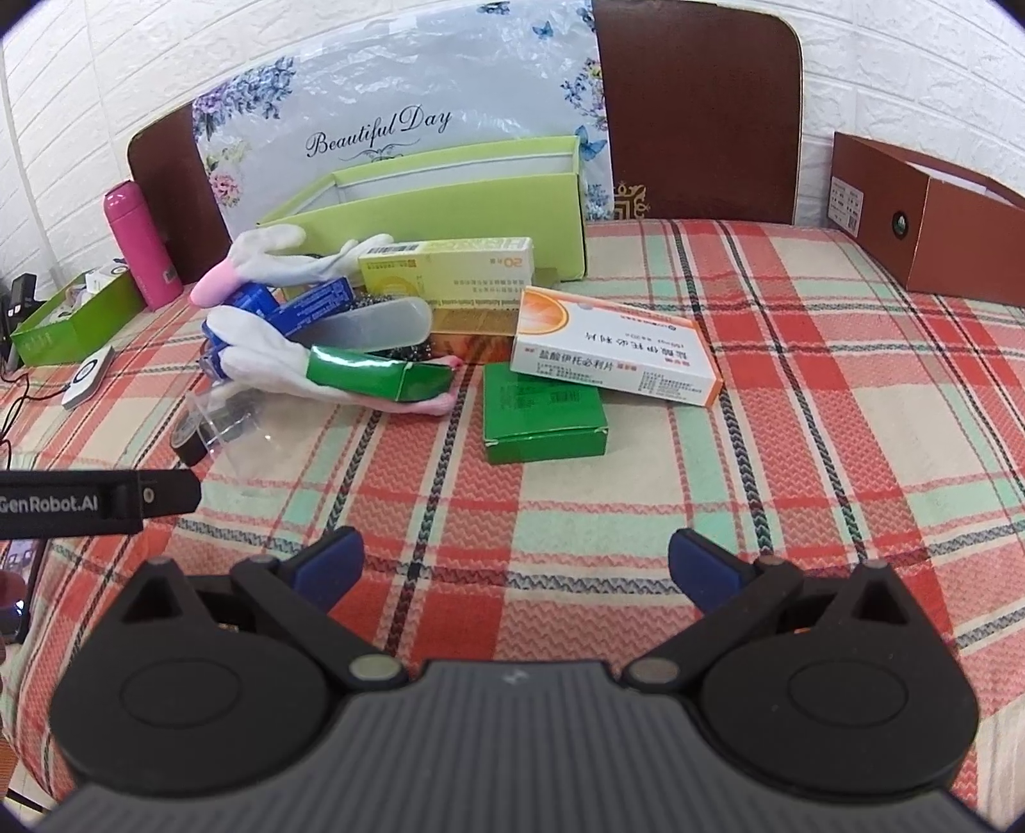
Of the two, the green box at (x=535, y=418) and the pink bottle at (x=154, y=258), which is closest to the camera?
the green box
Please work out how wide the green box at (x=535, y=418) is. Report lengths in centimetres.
5.9 cm
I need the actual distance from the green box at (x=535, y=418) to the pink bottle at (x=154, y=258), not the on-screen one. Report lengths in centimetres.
61.1 cm
